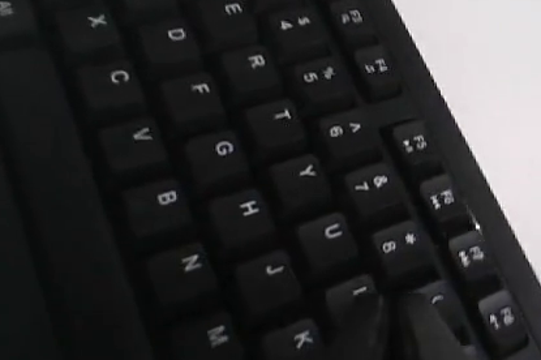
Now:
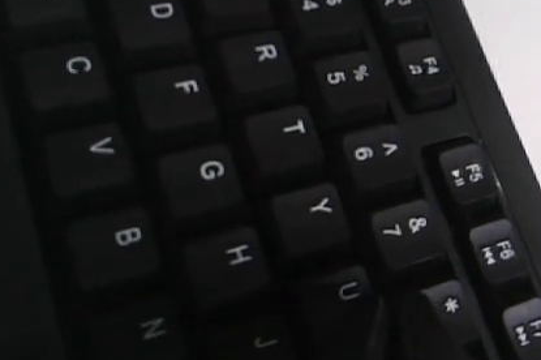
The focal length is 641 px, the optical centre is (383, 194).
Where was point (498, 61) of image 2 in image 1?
[434, 65]
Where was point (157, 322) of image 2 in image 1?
[195, 256]
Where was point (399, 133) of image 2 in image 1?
[361, 116]
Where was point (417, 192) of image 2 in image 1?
[378, 158]
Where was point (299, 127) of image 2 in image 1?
[286, 114]
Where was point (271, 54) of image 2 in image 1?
[260, 62]
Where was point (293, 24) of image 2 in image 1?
[275, 39]
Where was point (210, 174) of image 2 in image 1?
[223, 151]
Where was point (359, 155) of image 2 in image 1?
[332, 133]
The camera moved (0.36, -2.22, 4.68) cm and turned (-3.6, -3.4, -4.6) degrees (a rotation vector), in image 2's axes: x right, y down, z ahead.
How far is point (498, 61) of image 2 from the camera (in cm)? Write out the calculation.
Match in image 1: (434, 65)
Lens distortion: small
Corrected for the turn = (434, 65) rotated by (3.6, 3.4, 4.6) degrees = (486, 28)
Shift in y = 28 − 61 = -33 px
Pixels from centre = 28 − 194 = -166 px
Depth = (focal length × move down − pixels from centre × move ahead) / shift = (641 × (-2.22) − (-166) × 4.68) / (-33) = (-1423.02 − (-776.88)) / (-33) = -646.14 / (-33) = 19.6 cm
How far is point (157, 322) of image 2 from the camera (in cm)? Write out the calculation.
Match in image 1: (195, 256)
Lens distortion: small
Corrected for the turn = (195, 256) rotated by (3.6, 3.4, 4.6) degrees = (234, 201)
Shift in y = 201 − 322 = -121 px
Pixels from centre = 201 − 194 = 7 px
Depth = (focal length × move down − pixels from centre × move ahead) / shift = (641 × (-2.22) − 7 × 4.68) / (-121) = (-1423.02 − 32.76) / (-121) = -1455.78 / (-121) = 12.0 cm
